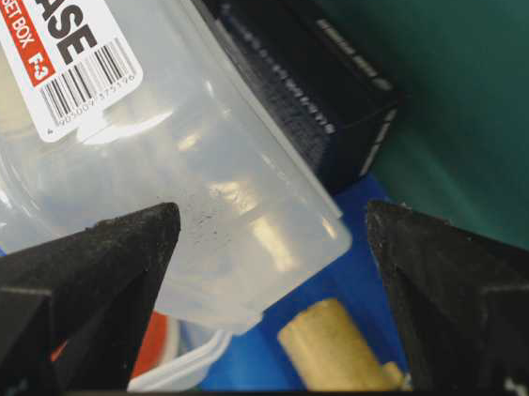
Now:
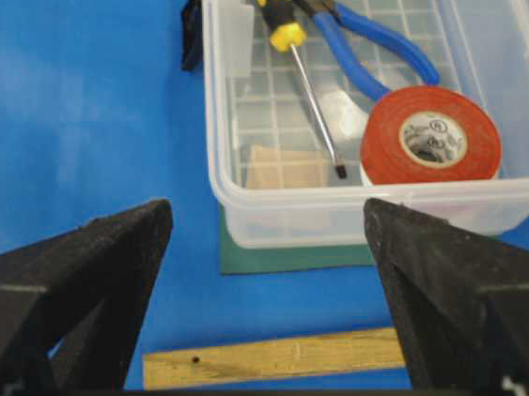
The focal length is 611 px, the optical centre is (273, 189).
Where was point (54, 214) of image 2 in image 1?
out of view
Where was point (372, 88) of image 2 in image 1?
hidden
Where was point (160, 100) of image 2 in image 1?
out of view
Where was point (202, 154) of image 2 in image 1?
out of view
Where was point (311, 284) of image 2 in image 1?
out of view
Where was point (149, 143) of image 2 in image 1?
out of view
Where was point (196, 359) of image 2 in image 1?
out of view
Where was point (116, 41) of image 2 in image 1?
out of view
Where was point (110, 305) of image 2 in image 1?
on the gripper
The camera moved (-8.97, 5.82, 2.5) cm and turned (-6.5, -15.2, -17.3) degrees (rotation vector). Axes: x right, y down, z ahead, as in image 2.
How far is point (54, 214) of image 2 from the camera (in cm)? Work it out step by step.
In image 1: out of view, so can't triangulate
Depth by eye ≈ 36.2 cm
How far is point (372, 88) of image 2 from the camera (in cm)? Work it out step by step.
In image 1: hidden, so can't triangulate
Depth by eye ≈ 39.1 cm
